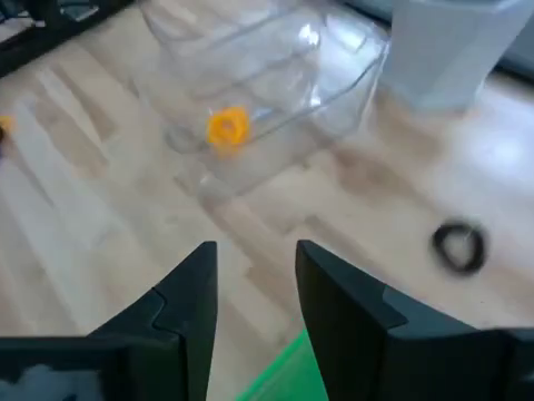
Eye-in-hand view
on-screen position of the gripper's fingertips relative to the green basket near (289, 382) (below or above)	above
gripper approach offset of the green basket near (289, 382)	12.6 centimeters
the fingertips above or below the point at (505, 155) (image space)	below
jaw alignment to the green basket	3.8 centimeters right and 18.8 centimeters down
